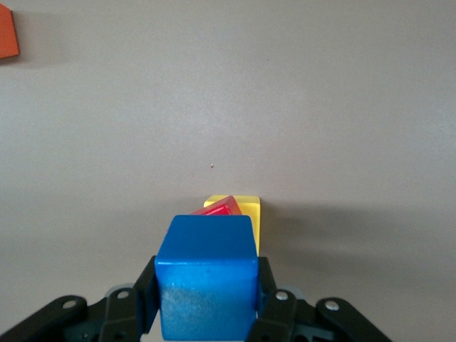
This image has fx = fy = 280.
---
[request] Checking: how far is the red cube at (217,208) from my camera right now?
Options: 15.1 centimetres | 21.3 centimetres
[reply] 21.3 centimetres
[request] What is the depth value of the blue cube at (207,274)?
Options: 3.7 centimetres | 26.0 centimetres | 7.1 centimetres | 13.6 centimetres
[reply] 13.6 centimetres
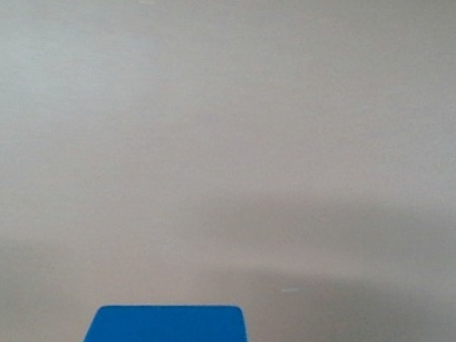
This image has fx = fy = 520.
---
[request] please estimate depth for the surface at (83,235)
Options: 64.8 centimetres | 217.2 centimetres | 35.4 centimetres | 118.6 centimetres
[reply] 35.4 centimetres
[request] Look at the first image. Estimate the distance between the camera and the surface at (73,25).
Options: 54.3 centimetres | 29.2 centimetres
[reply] 29.2 centimetres
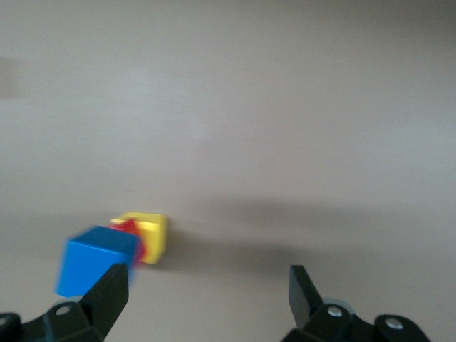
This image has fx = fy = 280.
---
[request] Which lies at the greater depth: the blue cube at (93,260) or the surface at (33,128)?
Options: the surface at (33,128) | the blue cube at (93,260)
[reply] the surface at (33,128)
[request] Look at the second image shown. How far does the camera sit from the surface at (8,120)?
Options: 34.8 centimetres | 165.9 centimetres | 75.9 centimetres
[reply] 34.8 centimetres
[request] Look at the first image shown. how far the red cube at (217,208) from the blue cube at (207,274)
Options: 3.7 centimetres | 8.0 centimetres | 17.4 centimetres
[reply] 8.0 centimetres
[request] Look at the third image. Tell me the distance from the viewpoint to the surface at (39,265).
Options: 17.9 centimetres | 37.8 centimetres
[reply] 37.8 centimetres
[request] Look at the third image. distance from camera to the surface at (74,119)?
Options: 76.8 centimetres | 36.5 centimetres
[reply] 36.5 centimetres
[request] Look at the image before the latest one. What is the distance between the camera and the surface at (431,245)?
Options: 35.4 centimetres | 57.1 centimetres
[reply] 35.4 centimetres
